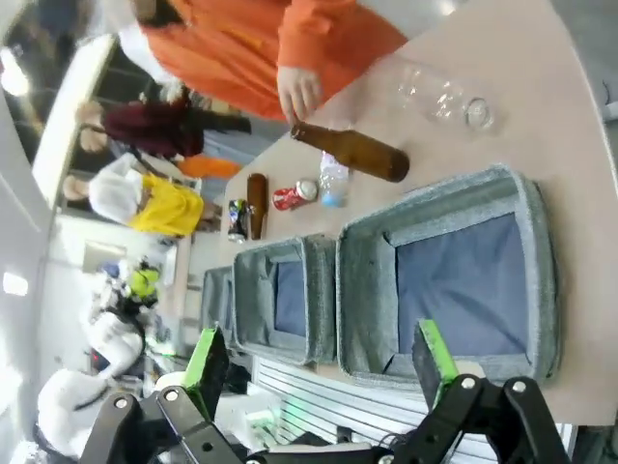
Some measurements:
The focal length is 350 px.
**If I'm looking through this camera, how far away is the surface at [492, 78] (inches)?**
15.6

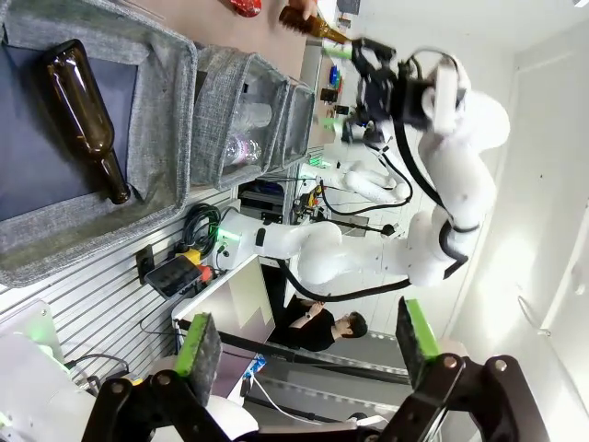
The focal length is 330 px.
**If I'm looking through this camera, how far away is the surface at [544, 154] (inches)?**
88.7

